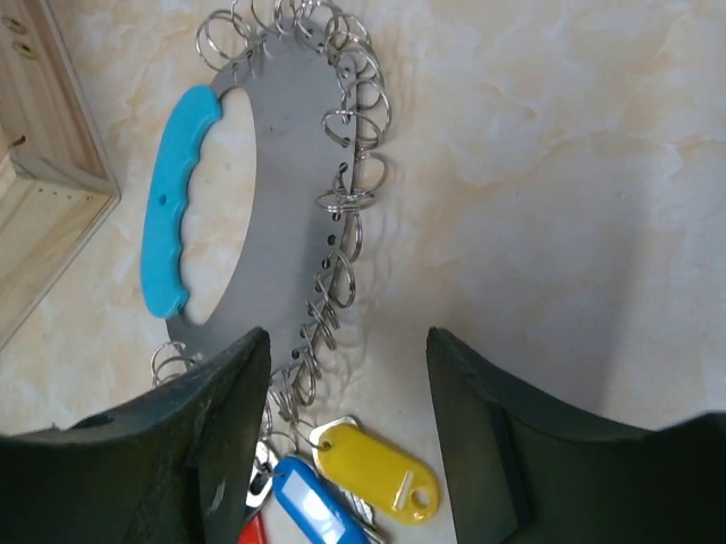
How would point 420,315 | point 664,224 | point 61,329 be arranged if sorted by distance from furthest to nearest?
point 61,329, point 420,315, point 664,224

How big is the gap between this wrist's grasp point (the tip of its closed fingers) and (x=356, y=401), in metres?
0.032

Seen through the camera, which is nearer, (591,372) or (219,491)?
(219,491)

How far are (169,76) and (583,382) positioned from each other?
241mm

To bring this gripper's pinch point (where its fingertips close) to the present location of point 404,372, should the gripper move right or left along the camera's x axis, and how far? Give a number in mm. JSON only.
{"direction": "right", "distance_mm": 18}

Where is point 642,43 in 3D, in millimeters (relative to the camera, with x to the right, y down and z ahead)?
(80, -67, 126)

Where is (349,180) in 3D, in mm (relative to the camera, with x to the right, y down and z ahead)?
(-5, -37, 173)

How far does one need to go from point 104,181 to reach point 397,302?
188 millimetres

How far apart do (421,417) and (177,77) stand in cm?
20.8

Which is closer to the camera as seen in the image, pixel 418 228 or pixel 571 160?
pixel 571 160

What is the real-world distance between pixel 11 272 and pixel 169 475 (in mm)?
261

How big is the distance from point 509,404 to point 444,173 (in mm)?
93

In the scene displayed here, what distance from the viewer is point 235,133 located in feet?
0.679

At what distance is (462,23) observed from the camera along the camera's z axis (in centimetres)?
15.4

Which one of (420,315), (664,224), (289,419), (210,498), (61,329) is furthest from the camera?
(61,329)

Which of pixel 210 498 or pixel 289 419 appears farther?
pixel 289 419

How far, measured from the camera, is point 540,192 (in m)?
0.138

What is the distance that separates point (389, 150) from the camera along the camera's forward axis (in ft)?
0.543

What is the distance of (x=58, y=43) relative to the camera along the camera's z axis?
28.6cm

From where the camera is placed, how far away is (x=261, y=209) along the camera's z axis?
0.642 ft

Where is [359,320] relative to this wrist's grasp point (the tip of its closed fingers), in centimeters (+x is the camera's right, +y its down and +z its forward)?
(0.2, -0.3, 1.9)

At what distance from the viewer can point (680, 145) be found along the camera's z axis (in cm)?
12.1

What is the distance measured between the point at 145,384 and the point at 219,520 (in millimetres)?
163

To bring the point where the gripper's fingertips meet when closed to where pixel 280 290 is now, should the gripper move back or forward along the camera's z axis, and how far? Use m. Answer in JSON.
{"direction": "forward", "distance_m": 0.038}

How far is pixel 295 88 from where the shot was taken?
7.48 inches

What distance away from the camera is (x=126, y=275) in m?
0.243

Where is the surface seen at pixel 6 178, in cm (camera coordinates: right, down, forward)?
(-17.1, -4.7, 21.1)
